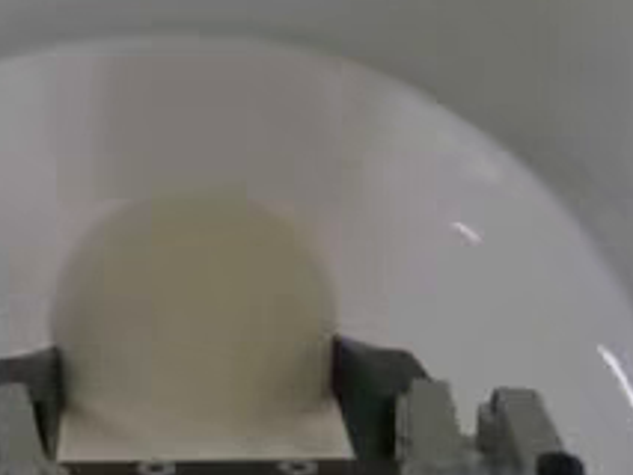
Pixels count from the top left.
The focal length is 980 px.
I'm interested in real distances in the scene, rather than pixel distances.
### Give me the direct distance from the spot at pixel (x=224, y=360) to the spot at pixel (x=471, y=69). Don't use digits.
Five inches.

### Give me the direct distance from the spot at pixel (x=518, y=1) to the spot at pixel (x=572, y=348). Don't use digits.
Four inches.

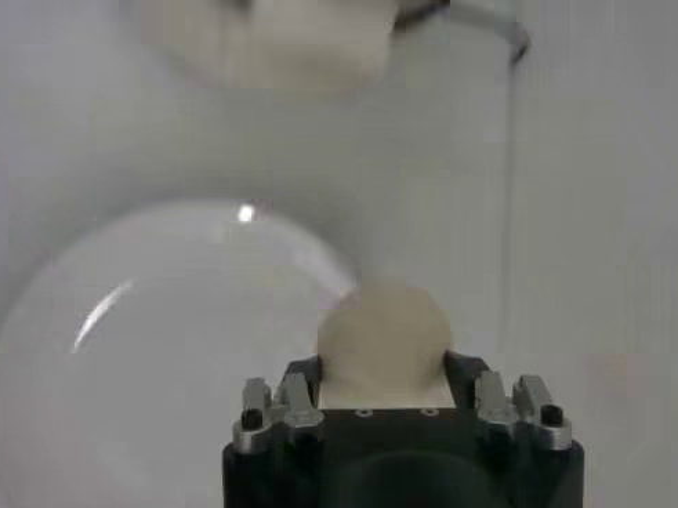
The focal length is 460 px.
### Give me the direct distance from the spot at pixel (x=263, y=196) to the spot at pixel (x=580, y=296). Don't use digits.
Thirteen inches.

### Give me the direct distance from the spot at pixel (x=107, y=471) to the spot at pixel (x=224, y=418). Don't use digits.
Four inches.

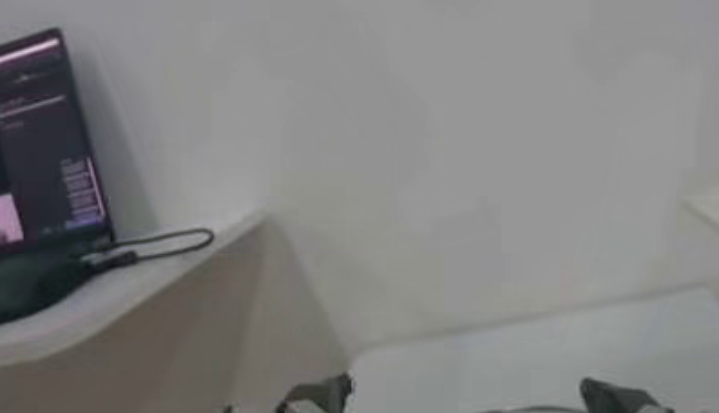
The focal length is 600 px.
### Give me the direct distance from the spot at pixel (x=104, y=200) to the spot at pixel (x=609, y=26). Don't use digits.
Twenty-four inches.

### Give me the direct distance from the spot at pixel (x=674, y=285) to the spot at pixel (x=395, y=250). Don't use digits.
Thirteen inches.

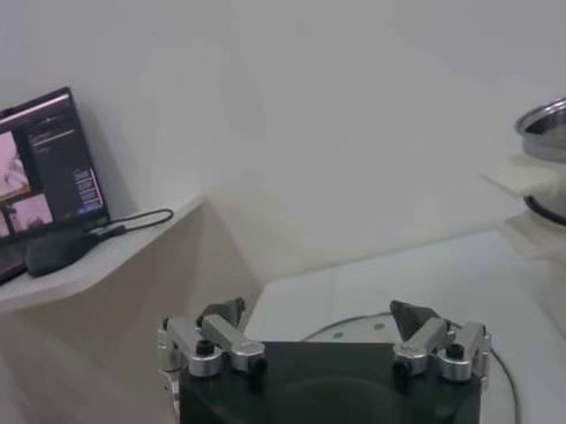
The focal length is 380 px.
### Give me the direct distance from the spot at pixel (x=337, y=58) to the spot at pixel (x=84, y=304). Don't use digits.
Twenty-nine inches.

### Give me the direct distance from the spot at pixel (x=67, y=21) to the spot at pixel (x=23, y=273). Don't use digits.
Eighteen inches.

